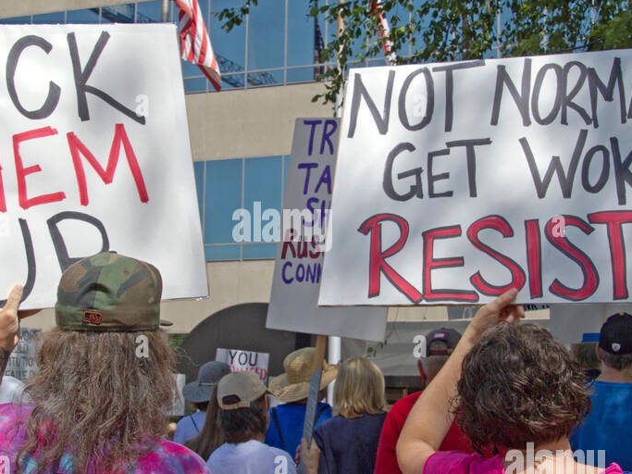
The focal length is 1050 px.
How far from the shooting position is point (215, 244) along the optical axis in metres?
22.5

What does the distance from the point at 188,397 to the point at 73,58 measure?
290 centimetres

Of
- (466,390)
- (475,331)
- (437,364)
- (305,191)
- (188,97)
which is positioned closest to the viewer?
(466,390)

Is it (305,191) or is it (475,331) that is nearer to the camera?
(475,331)

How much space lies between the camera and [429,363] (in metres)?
4.41

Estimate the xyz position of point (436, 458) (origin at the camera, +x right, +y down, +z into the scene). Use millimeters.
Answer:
(288, 532, 2520)

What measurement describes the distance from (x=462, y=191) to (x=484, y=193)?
87 millimetres

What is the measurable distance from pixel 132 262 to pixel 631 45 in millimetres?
5703

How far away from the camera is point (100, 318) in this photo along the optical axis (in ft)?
6.79

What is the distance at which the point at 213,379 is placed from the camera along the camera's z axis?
227 inches

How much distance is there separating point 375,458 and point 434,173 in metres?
1.39

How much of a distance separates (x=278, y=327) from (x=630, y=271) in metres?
2.80

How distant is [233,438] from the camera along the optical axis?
4609 mm

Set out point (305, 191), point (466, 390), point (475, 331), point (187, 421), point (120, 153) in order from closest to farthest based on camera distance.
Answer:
point (466, 390) → point (475, 331) → point (120, 153) → point (187, 421) → point (305, 191)

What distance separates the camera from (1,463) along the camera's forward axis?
1.97 meters

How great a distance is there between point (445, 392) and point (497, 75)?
197 cm

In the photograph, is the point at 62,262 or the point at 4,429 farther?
the point at 62,262

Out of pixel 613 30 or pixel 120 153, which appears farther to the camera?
pixel 613 30

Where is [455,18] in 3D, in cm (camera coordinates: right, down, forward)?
(119, -186, 908)

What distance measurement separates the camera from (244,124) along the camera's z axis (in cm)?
2241

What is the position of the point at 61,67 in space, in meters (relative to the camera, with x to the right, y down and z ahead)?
(-0.91, -0.61, 3.75)

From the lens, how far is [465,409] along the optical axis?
246cm

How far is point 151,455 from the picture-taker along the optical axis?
198cm
